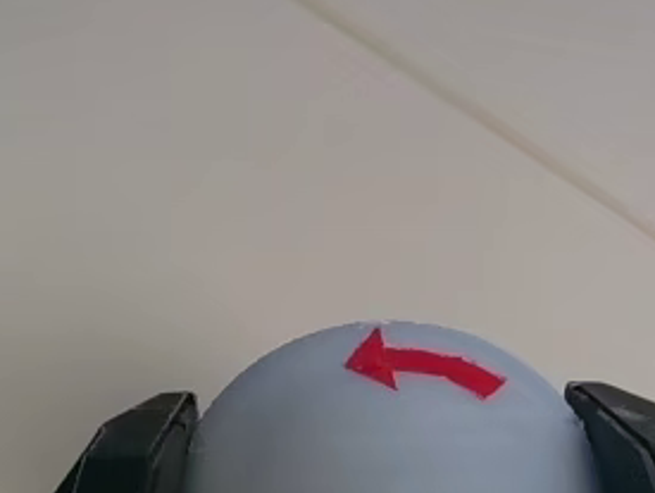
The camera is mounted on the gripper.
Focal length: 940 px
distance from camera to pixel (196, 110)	58.2 cm
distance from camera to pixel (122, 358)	42.0 cm
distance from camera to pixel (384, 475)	10.1 cm
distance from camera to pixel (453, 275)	47.7 cm
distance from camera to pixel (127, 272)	46.6 cm
